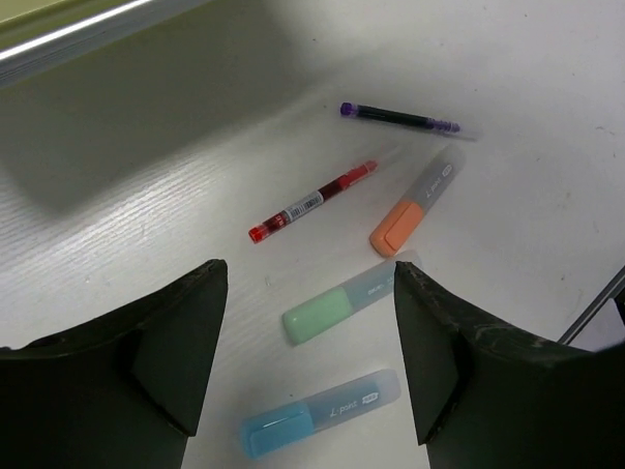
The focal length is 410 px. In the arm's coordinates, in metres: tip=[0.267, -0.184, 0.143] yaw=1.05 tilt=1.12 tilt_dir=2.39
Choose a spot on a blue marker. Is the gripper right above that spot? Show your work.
Blue marker: at (291, 422)
Spot straight below the gripper: (231, 282)
Gap right in the image ≈ 0.039 m
Gap up in the image ≈ -0.088 m
Image right, in the arm's axes = (cos(yaw), sin(yaw)) = (cos(1.05), sin(1.05)) = (0.498, 0.867)
Image up, in the arm's axes = (-sin(yaw), cos(yaw)) = (-0.867, 0.498)
Move = gap right * image right + gap up * image up = 0.039 * (0.498, 0.867) + (-0.088) * (-0.867, 0.498) = (0.096, -0.010) m
Goal = tip + move = (0.267, -0.184) + (0.096, -0.010) = (0.363, -0.194) m
Distance to move = sqrt(0.096^2 + (-0.010)^2) = 0.097 m
Lined up (within 0.02 m)? 0.097 >= 0.02, so no
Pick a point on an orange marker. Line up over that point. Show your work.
Orange marker: at (398, 225)
Spot straight below the gripper: (231, 282)
Gap right in the image ≈ 0.121 m
Gap up in the image ≈ 0.045 m
Image right, in the arm's axes = (cos(yaw), sin(yaw)) = (cos(1.05), sin(1.05)) = (0.498, 0.867)
Image up, in the arm's axes = (-sin(yaw), cos(yaw)) = (-0.867, 0.498)
Move = gap right * image right + gap up * image up = 0.121 * (0.498, 0.867) + 0.045 * (-0.867, 0.498) = (0.021, 0.127) m
Goal = tip + move = (0.267, -0.184) + (0.021, 0.127) = (0.288, -0.057) m
Distance to move = sqrt(0.021^2 + 0.127^2) = 0.129 m
Lined up already (within 0.02 m)? 0.129 >= 0.02, so no
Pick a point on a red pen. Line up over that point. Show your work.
Red pen: at (368, 168)
Spot straight below the gripper: (231, 282)
Gap right in the image ≈ 0.099 m
Gap up in the image ≈ 0.089 m
Image right, in the arm's axes = (cos(yaw), sin(yaw)) = (cos(1.05), sin(1.05)) = (0.498, 0.867)
Image up, in the arm's axes = (-sin(yaw), cos(yaw)) = (-0.867, 0.498)
Move = gap right * image right + gap up * image up = 0.099 * (0.498, 0.867) + 0.089 * (-0.867, 0.498) = (-0.028, 0.130) m
Goal = tip + move = (0.267, -0.184) + (-0.028, 0.130) = (0.239, -0.054) m
Distance to move = sqrt((-0.028)^2 + 0.130^2) = 0.133 m
Lined up already (within 0.02 m)? 0.133 >= 0.02, so no
